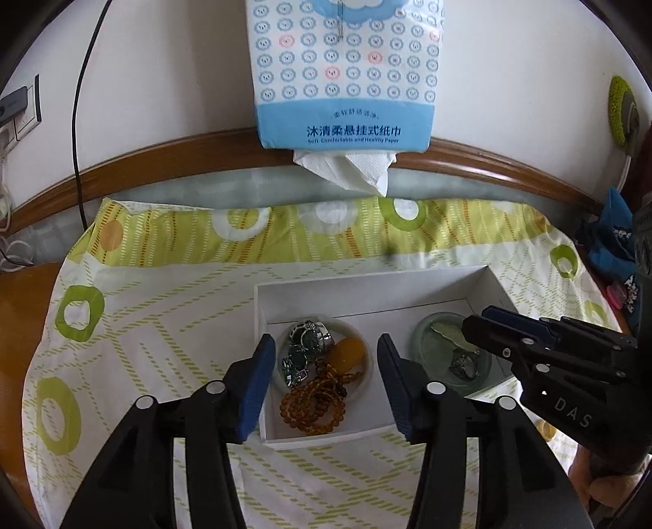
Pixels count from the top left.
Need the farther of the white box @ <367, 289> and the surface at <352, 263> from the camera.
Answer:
the surface at <352, 263>
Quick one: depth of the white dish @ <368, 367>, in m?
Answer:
~0.154 m
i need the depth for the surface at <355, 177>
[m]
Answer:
~0.234 m
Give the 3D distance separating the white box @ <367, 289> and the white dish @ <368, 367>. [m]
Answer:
~0.053 m
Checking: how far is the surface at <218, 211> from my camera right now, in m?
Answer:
~0.254 m
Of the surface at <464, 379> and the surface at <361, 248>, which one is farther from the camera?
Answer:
the surface at <361, 248>
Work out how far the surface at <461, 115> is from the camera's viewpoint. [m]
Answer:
~0.236 m
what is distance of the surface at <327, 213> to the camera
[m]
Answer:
~0.267 m
